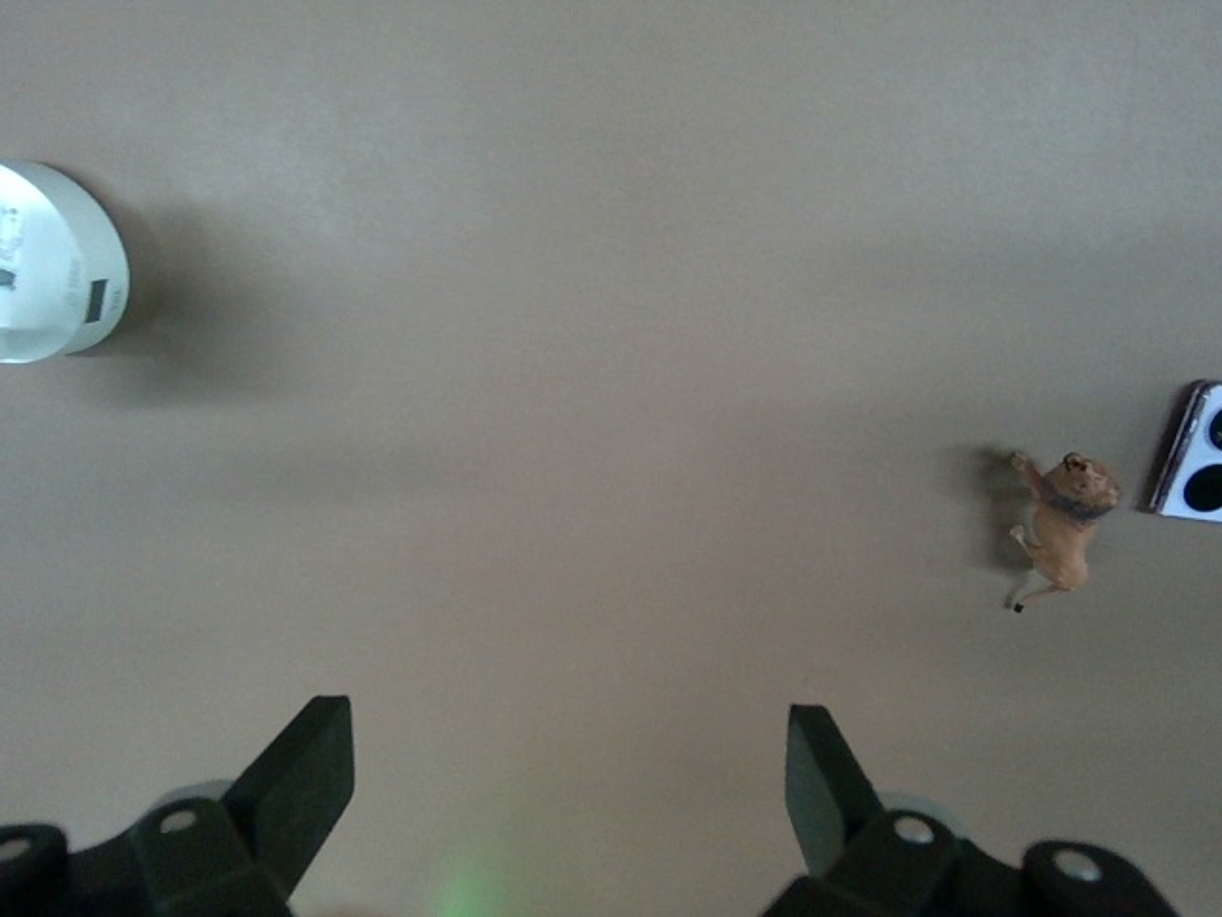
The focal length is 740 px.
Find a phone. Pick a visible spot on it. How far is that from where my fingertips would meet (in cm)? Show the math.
Where the fingertips would meet: pixel (570, 746), depth ≈ 16.4 cm
Phone: pixel (1186, 491), depth ≈ 44.9 cm
Ahead = object depth − fingertip depth = 44.9 − 16.4 = 28.5 cm
Right of the fingertips ≈ 35.9 cm
Down from the fingertips ≈ -4.7 cm
Total distance = √(ahead² + right² + down²) = √(28.5² + 35.9² + (-4.7)²) = 46.1 cm
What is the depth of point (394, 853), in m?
0.60
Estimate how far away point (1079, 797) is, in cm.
55.0
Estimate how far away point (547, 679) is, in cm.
54.0
